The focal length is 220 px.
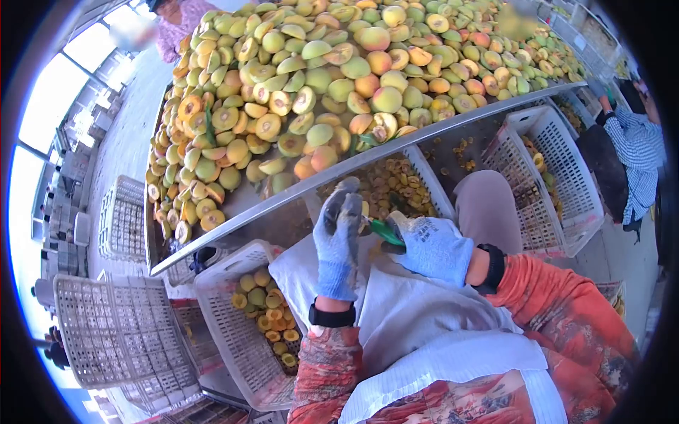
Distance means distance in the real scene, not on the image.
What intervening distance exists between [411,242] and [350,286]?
94 millimetres

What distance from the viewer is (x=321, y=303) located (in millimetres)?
262

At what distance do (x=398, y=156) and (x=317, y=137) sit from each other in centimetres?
33.2

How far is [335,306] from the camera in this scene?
257 mm

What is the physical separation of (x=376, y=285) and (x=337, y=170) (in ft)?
0.794

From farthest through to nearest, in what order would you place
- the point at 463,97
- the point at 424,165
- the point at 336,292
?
the point at 424,165
the point at 463,97
the point at 336,292

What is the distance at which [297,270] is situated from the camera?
0.439 metres

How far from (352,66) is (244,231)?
76.0cm

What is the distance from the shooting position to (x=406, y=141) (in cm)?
39.7

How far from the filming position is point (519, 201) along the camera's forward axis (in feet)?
2.004

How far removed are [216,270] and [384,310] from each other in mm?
566

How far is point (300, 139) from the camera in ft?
1.570

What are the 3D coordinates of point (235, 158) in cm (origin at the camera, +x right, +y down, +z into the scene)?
(-26.1, -14.5, 47.0)

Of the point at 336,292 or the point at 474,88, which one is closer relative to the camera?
the point at 336,292

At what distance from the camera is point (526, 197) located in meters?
0.559

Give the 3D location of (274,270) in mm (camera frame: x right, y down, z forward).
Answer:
(-151, 119, 461)

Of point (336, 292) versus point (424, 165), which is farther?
point (424, 165)

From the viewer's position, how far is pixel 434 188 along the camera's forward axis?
568mm

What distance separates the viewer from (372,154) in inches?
15.79

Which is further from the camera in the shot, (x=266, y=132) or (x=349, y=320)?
(x=266, y=132)

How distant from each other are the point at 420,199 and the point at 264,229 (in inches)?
25.13

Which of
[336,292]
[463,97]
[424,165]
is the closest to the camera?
[336,292]

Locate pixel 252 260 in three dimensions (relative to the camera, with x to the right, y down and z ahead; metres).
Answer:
(-0.304, 0.146, 0.682)
